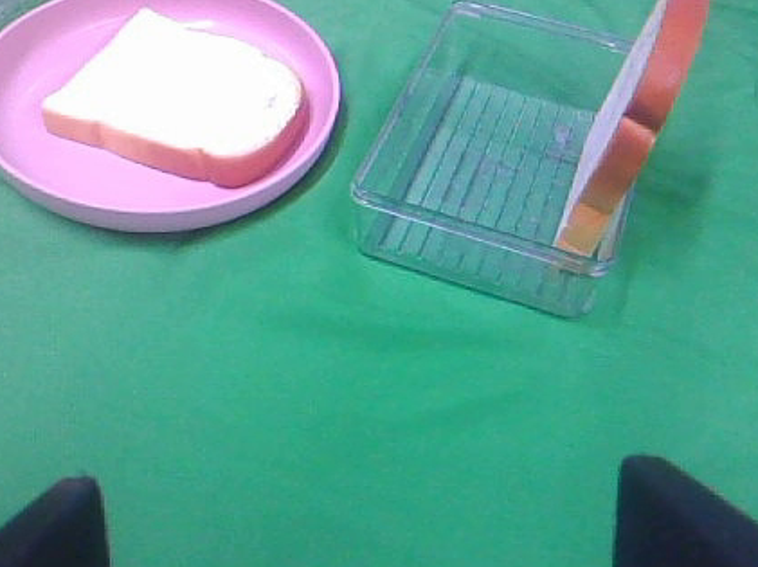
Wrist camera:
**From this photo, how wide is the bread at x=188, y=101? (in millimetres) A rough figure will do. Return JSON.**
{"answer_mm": 131}

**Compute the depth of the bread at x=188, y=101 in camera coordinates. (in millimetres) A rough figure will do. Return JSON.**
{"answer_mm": 502}

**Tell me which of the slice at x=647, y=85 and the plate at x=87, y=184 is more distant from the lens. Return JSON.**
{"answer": "plate"}

